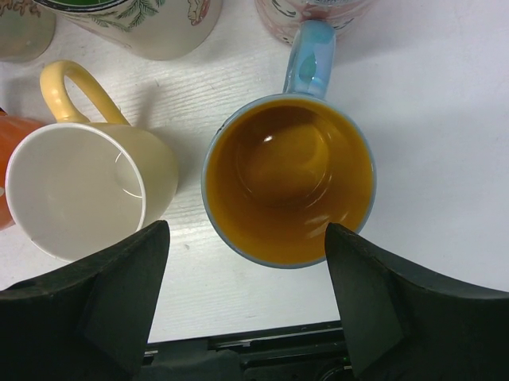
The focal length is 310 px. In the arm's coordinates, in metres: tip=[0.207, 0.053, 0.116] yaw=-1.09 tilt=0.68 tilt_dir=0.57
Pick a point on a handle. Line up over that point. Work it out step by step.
Handle: at (312, 55)
Going straight down, the gripper lands at: (257, 186)
Gap right in the image ≈ 0.029 m
Gap up in the image ≈ 0.082 m
Image right, in the arm's axes = (cos(yaw), sin(yaw)) = (cos(-1.09), sin(-1.09)) = (0.462, -0.887)
Image up, in the arm's axes = (-sin(yaw), cos(yaw)) = (0.887, 0.462)
Move = gap right × image right + gap up × image up = 0.029 × (0.462, -0.887) + 0.082 × (0.887, 0.462) = (0.086, 0.012) m
Target = tip + move = (0.207, 0.053) + (0.086, 0.012) = (0.293, 0.065) m
Distance to move = √(0.086² + 0.012²) = 0.087 m
Lined up to begin with (within 0.02 m)? 0.087 ≥ 0.02, so no
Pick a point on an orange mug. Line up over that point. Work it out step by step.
Orange mug: at (14, 127)
Going straight down, the gripper lands at: (257, 186)
Gap right in the image ≈ -0.175 m
Gap up in the image ≈ 0.046 m
Image right, in the arm's axes = (cos(yaw), sin(yaw)) = (cos(-1.09), sin(-1.09)) = (0.462, -0.887)
Image up, in the arm's axes = (-sin(yaw), cos(yaw)) = (0.887, 0.462)
Move = gap right × image right + gap up × image up = -0.175 × (0.462, -0.887) + 0.046 × (0.887, 0.462) = (-0.040, 0.176) m
Target = tip + move = (0.207, 0.053) + (-0.040, 0.176) = (0.167, 0.229) m
Distance to move = √((-0.040)² + 0.176²) = 0.180 m
Lined up to begin with (within 0.02 m)? 0.180 ≥ 0.02, so no
